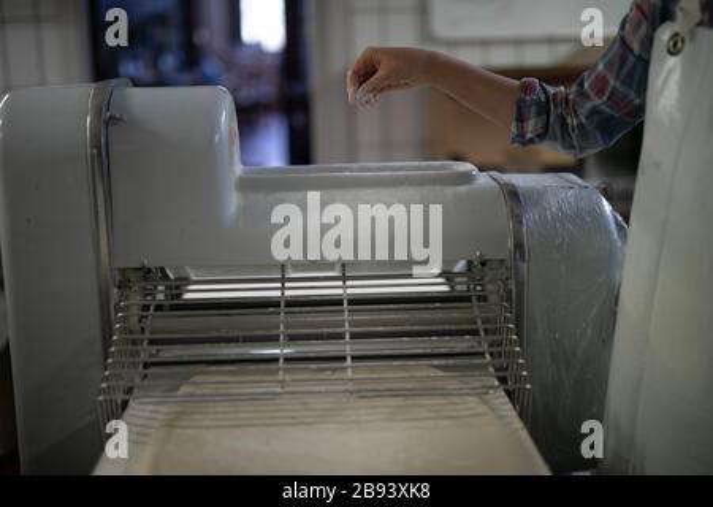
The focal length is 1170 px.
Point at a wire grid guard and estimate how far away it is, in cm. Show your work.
Pixel: (314, 336)
Endpoints: (111, 346), (514, 330)
Span in pixels = sqrt((514 - 111)^2 + (346 - 330)^2) = 403 px
Real span ≈ 62.0 cm
Depth = focal length * real span / span in pixels = 1170 * 62.0 / 403 = 180.0 cm
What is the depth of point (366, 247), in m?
1.812
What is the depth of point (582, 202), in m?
1.883
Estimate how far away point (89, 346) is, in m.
1.806
